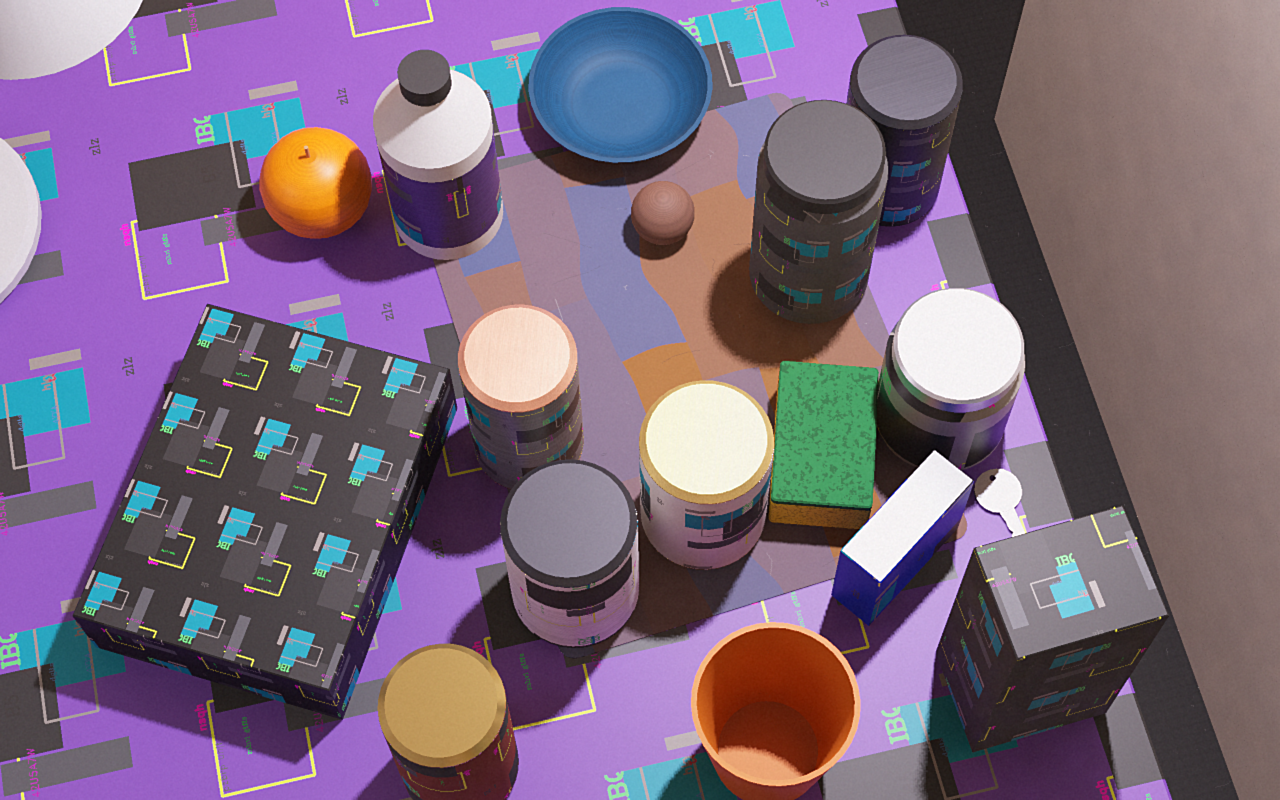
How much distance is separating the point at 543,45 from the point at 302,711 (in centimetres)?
45.4

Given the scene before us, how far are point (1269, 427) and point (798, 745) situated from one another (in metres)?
0.697

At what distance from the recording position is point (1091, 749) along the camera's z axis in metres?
1.219

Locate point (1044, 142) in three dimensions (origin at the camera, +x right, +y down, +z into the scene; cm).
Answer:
(40.8, -26.0, 217.7)

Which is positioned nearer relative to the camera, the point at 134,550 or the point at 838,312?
the point at 134,550

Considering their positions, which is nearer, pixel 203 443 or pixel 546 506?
pixel 546 506

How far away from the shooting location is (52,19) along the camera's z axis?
1.073 m

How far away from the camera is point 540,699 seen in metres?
1.234

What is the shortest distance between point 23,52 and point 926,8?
1.483 meters

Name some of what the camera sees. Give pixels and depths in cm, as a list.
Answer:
- can (521, 391): 118.0 cm

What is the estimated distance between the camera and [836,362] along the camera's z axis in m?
1.321

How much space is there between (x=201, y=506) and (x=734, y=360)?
333 mm

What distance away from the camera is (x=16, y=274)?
52.67 inches

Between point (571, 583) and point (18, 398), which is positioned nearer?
point (571, 583)

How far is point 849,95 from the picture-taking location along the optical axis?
1274 mm

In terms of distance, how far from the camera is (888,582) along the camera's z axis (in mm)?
1203

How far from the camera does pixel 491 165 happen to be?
1295 mm

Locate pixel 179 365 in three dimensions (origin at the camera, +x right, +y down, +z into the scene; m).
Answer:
(-0.283, -0.021, 1.325)
